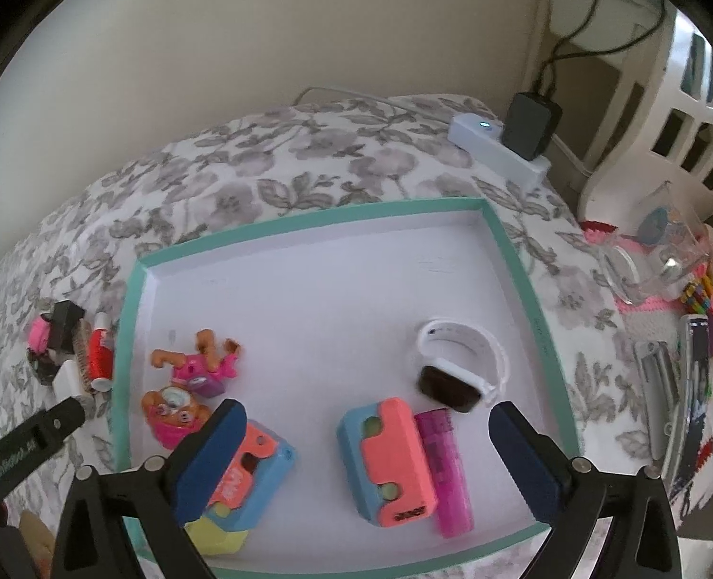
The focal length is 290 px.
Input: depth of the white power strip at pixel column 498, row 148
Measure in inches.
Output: 9.9 inches
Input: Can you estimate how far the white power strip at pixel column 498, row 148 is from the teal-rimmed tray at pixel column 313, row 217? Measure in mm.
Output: 206 millimetres
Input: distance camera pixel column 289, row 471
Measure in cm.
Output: 14.6 centimetres
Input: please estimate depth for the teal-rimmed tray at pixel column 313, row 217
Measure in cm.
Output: 20.6 centimetres
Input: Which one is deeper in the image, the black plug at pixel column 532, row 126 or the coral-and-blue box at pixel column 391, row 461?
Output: the black plug
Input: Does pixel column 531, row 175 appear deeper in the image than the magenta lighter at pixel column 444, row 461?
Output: yes
